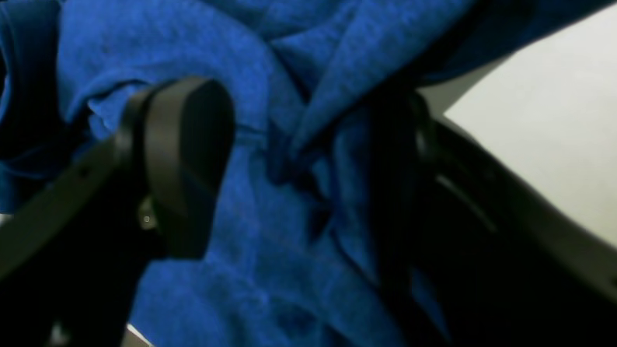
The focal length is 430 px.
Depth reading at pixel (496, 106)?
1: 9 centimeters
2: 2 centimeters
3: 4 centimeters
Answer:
1
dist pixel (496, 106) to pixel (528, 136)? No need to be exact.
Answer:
1 centimeter
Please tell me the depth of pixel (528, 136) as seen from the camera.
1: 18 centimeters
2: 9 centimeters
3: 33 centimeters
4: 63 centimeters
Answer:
2
